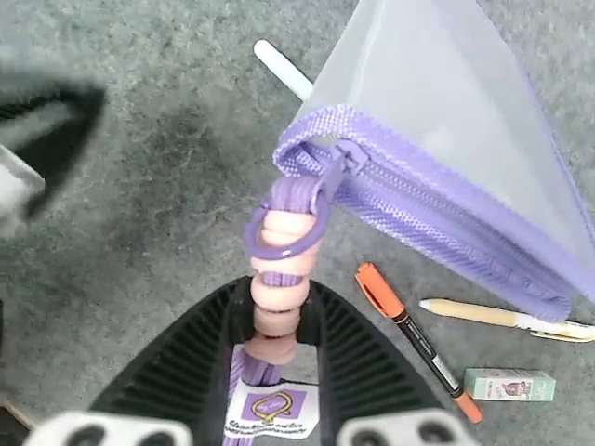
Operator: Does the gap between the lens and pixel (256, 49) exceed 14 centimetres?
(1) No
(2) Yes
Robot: 2
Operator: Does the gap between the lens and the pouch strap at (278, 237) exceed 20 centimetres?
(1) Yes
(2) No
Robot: 2
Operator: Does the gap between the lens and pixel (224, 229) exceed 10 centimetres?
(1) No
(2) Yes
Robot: 2
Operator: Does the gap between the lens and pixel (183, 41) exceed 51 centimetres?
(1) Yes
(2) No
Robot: 2
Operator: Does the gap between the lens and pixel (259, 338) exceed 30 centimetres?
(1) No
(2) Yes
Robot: 1
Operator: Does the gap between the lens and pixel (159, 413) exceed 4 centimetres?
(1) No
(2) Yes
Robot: 2
